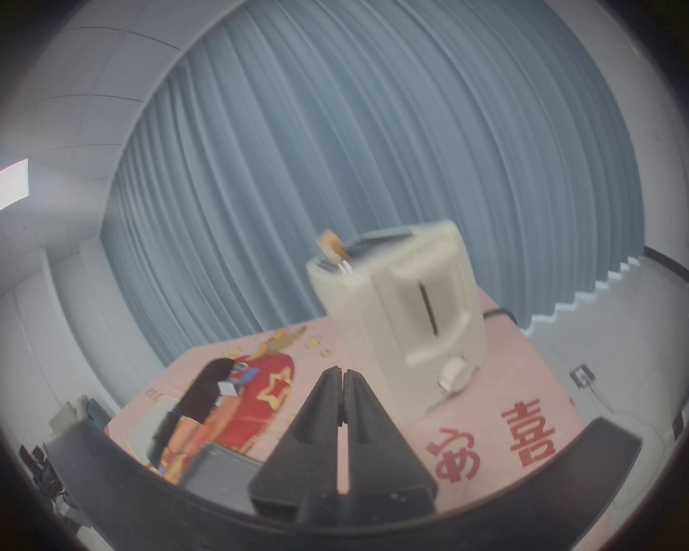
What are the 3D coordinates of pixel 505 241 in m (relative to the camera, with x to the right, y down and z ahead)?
(0.783, -0.166, 0.725)

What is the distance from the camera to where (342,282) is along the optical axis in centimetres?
13.2

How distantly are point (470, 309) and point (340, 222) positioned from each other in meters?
0.776

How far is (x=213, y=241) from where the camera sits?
1.045m

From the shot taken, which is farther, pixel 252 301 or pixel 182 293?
pixel 182 293

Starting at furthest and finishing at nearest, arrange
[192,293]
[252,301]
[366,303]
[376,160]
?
[192,293] → [252,301] → [376,160] → [366,303]

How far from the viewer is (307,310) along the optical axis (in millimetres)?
1083

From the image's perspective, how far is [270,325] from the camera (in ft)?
3.811

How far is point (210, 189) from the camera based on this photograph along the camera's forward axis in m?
0.934

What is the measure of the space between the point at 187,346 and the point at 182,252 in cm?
120.7

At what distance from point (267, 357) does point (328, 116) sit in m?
0.983

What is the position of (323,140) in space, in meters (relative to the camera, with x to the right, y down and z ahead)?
(-0.095, -0.621, 0.741)

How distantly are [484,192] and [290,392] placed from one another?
100.8 centimetres

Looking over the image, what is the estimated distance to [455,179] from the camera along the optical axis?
69.6 cm

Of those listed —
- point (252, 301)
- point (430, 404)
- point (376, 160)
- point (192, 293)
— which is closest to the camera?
point (430, 404)

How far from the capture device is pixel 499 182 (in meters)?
0.648

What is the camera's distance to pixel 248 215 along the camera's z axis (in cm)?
96.4

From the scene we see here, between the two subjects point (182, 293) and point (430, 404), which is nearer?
point (430, 404)

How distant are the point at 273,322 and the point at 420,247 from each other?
119.8 cm

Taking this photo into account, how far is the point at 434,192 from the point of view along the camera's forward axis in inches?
28.75

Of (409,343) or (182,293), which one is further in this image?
(182,293)

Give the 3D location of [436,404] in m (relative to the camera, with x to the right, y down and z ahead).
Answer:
(0.091, 0.129, 0.151)

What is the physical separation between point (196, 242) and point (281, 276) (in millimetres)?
701
